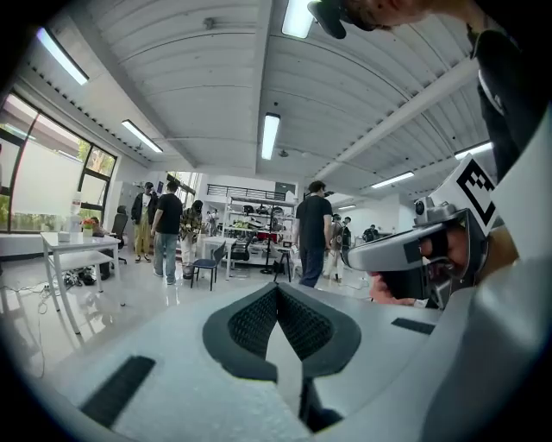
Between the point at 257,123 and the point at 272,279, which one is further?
the point at 272,279

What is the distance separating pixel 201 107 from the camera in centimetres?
152.6

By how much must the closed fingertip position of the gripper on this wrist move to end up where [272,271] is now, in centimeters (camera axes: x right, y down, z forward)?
(-9.0, 123.2, 300.9)

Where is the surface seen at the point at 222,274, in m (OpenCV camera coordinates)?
(-1.131, 1.170, 2.542)

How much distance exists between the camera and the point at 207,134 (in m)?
2.217

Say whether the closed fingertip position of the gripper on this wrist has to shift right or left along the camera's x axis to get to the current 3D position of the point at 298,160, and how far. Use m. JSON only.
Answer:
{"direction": "right", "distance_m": 0.587}

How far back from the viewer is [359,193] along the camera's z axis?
4317mm

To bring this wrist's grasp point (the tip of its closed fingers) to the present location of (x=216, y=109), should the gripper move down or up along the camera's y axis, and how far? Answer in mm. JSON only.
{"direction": "up", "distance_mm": 1810}

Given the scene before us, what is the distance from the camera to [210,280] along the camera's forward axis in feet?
7.208

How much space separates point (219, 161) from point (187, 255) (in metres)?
2.710

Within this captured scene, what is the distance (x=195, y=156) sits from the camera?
10.379ft

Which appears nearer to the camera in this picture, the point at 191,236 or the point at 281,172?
the point at 191,236

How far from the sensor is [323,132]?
2.004 metres

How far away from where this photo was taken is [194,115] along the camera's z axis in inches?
65.67

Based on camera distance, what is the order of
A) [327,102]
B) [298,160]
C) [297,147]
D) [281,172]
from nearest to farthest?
1. [327,102]
2. [297,147]
3. [298,160]
4. [281,172]

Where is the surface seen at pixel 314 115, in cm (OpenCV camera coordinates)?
(59.9, -161.2, 165.0)

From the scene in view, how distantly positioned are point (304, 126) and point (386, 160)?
2098 mm

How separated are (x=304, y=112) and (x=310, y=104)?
0.616ft

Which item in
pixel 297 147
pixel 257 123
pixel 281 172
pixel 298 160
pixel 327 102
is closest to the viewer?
pixel 327 102

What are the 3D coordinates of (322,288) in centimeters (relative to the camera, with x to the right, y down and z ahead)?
(92.8, 137.0, 234.0)

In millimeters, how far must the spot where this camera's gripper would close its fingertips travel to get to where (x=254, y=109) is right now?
2083

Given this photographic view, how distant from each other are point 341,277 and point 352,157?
2.680 metres

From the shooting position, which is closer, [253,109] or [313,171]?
[253,109]

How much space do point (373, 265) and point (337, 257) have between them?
3285 millimetres

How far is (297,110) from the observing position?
1.596 metres

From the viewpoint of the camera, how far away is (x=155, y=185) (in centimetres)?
378.2

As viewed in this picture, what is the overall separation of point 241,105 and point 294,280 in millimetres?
3383
